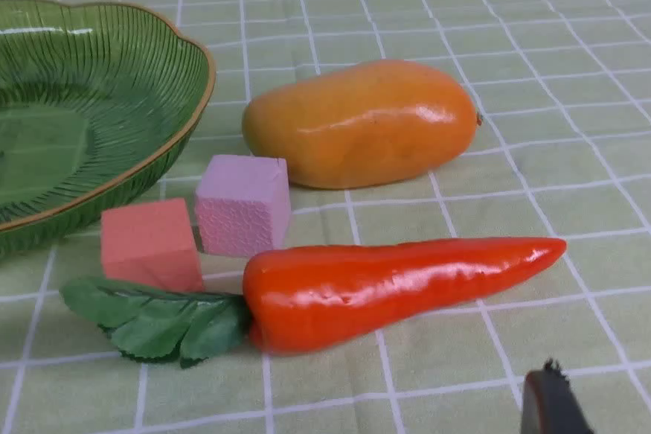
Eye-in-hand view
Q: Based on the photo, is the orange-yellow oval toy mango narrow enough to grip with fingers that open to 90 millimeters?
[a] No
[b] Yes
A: b
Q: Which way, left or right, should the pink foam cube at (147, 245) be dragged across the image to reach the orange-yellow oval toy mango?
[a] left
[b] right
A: b
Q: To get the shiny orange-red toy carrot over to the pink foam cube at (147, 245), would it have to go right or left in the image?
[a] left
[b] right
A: a
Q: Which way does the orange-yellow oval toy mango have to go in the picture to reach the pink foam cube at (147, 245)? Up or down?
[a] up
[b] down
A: b
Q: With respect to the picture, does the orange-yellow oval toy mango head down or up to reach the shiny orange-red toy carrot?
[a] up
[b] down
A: b
